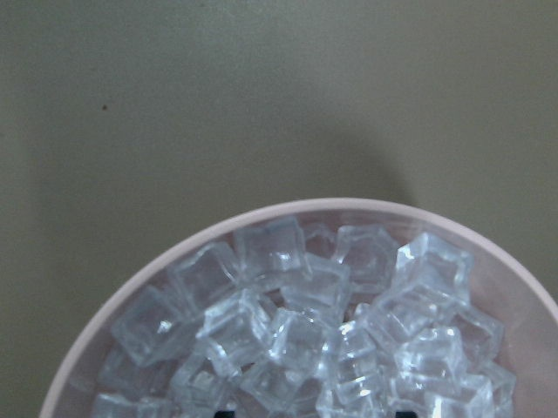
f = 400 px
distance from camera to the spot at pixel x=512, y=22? About 22.9 cm
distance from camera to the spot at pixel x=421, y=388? About 17.2 cm
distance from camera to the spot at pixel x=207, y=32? About 21.4 cm
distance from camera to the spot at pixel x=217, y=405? About 17.1 cm
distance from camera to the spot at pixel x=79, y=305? About 22.0 cm
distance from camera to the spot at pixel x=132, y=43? About 21.1 cm
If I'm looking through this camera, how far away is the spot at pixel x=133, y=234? About 21.9 cm
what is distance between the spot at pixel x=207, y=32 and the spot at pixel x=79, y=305 About 16.3 cm
